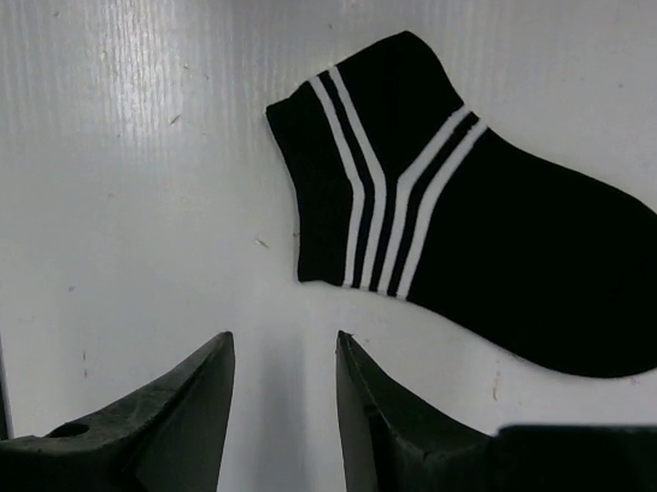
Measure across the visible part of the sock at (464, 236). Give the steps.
Real size ≈ 19.3 cm
Opposite edges: (281, 101), (645, 370)
Size in pixels = sqrt((645 - 281)^2 + (370 - 101)^2) = 453 px
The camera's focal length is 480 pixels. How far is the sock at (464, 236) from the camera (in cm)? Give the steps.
Distance = focal length * real size / size in pixels = 480 * 19.3 / 453 = 20.5 cm
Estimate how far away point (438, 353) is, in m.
0.211
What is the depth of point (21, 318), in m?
0.194
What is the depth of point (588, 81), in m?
0.194
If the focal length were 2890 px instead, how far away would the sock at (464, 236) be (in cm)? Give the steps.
Distance = focal length * real size / size in pixels = 2890 * 19.3 / 453 = 123.1 cm
